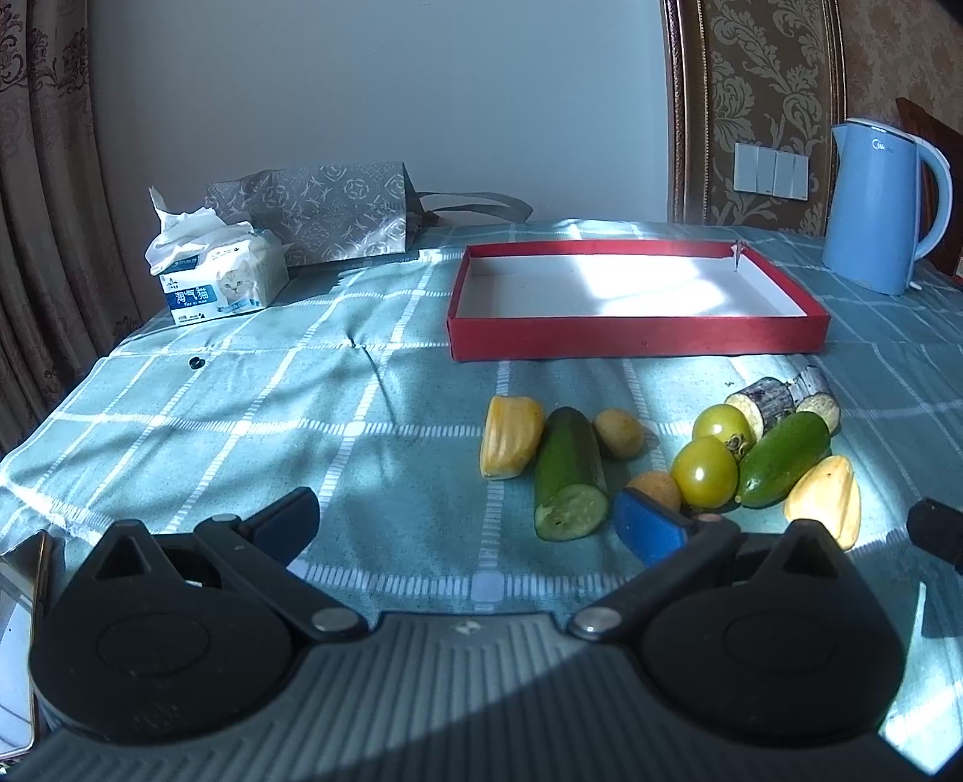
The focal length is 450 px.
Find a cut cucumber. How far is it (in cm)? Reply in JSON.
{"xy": [570, 479], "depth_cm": 18.2}
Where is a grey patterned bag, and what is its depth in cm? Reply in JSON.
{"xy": [359, 210], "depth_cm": 52.6}
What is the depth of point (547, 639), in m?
0.056
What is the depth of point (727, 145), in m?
0.605
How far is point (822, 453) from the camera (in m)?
0.181
